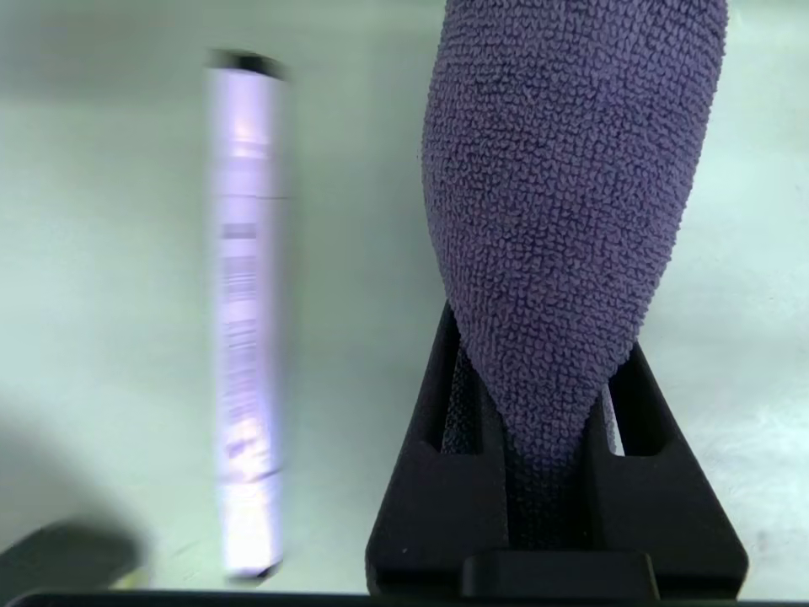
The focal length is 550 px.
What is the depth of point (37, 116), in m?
0.163
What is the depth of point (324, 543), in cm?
17.9
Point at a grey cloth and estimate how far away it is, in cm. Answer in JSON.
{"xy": [575, 78], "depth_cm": 7.2}
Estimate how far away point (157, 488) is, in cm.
18.1
